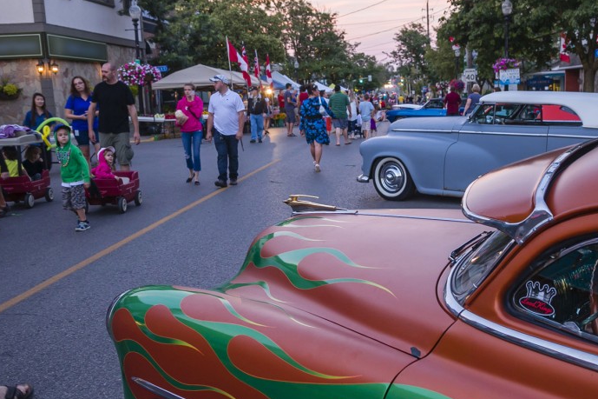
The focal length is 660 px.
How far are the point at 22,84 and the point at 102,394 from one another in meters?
25.6

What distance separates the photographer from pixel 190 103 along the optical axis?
11915 millimetres

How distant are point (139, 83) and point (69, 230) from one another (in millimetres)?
19203

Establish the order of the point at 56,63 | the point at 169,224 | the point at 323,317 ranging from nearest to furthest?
the point at 323,317 → the point at 169,224 → the point at 56,63

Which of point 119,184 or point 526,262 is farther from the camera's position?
point 119,184

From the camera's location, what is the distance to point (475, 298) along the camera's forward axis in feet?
6.16

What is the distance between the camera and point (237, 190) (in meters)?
11.1

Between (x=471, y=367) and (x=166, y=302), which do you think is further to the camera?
(x=166, y=302)

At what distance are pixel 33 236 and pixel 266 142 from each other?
14.7m

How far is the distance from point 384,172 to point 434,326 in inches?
310

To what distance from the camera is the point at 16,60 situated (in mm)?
26586

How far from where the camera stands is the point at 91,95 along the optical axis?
439 inches

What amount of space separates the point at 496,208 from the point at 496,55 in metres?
30.2

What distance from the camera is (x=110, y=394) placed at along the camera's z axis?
377cm

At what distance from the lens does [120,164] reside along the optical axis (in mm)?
10983

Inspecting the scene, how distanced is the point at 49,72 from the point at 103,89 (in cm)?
1766

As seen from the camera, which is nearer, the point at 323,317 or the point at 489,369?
the point at 489,369

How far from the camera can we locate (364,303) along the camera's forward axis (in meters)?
2.21

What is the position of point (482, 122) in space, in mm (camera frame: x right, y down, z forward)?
(2456, -1038, 8688)

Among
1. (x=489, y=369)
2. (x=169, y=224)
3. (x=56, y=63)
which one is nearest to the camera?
(x=489, y=369)

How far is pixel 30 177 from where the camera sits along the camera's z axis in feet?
36.6

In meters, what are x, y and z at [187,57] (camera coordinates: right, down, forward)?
(-5.64, -7.23, 34.55)

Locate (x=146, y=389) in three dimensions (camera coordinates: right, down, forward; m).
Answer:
(-0.58, 0.73, 2.54)
